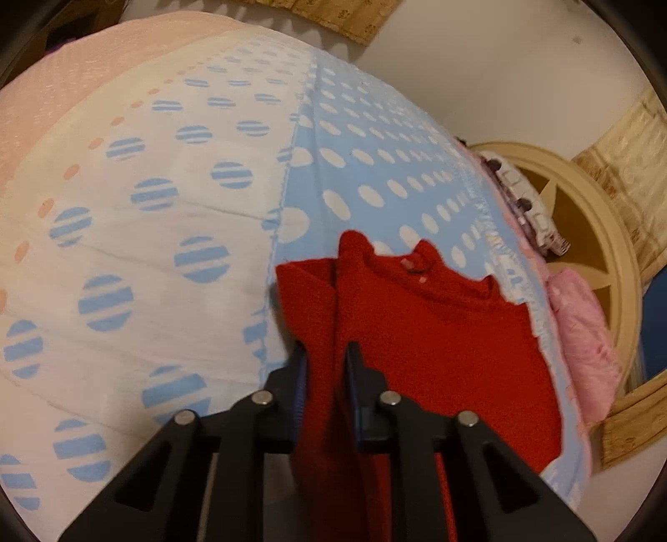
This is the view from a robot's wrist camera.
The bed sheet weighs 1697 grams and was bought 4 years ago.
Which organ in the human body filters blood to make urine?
The kidney
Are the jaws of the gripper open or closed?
The gripper's jaws are open, with a gap between them.
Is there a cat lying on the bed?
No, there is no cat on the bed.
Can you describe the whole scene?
A black gripper reaches over a bed towards a red garment lying on a sheet patterned with dots and striped ovals. Pillows and a curved, light-coloured headboard are at the far end on the right. A pale wall and patterned curtains are in the background.
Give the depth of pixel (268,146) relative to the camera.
0.192 metres
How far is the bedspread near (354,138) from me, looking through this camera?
0.289 metres
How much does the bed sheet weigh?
1697 grams
